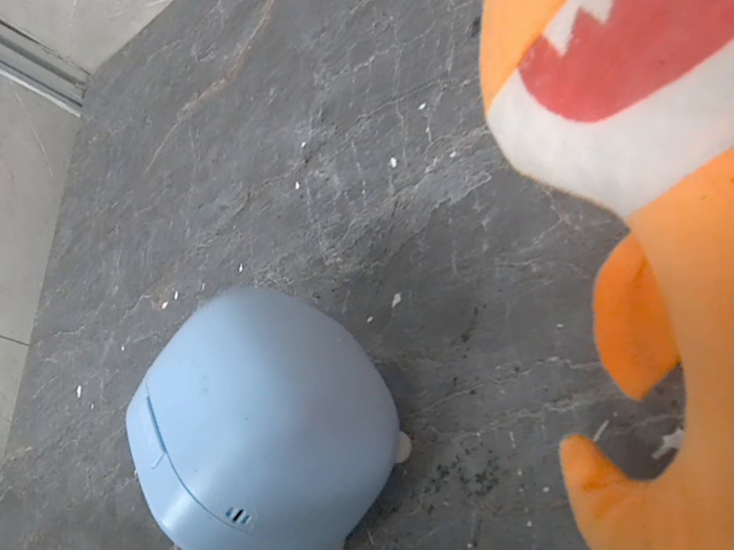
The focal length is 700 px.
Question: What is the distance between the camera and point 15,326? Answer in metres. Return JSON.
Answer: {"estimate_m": 0.714}

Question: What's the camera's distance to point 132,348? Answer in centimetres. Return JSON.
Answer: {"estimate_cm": 50.2}

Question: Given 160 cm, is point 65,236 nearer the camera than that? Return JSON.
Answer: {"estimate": true}

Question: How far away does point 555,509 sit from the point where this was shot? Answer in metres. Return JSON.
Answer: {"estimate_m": 0.247}

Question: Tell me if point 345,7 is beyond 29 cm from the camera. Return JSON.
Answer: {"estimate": true}

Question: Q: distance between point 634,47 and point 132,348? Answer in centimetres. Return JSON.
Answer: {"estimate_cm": 40.5}

